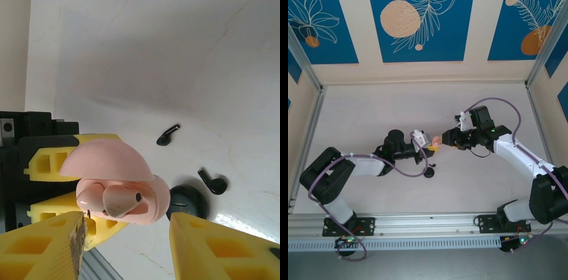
From the fingertips, the distance to the round black case at (x=189, y=202) comes to 0.155 m.
